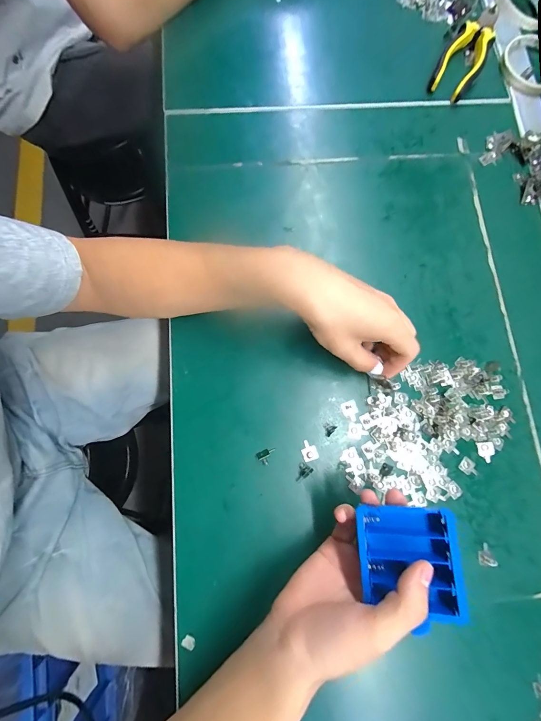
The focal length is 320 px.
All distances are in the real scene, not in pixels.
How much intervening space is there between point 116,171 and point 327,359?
74.6 cm

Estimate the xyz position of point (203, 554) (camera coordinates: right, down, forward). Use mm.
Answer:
(-63, 182, 297)

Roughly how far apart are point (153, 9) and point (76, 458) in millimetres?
628

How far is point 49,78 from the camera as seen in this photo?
21.82 inches

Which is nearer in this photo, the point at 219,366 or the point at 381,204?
the point at 219,366

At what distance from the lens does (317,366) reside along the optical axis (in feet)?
1.081

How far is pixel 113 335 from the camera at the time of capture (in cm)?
44.7

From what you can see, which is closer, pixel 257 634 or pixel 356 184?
pixel 257 634

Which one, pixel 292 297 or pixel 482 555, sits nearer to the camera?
pixel 292 297

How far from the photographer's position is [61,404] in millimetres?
413

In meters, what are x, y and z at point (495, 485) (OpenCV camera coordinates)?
(0.225, 0.126, 0.318)

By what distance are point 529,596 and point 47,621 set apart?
0.526 metres

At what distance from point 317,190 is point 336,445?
0.963ft

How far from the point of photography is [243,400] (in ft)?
1.078

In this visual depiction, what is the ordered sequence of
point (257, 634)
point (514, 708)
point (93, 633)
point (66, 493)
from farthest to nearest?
point (66, 493)
point (93, 633)
point (514, 708)
point (257, 634)

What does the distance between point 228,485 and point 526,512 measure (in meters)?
0.296

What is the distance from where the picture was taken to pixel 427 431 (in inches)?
12.80

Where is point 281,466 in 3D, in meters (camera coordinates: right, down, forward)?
(0.012, 0.106, 0.315)

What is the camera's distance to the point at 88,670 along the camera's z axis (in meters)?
0.681

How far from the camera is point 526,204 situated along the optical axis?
385mm

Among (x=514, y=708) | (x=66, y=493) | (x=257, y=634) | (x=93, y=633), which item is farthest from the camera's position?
(x=66, y=493)

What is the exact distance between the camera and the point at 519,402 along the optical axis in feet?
1.099
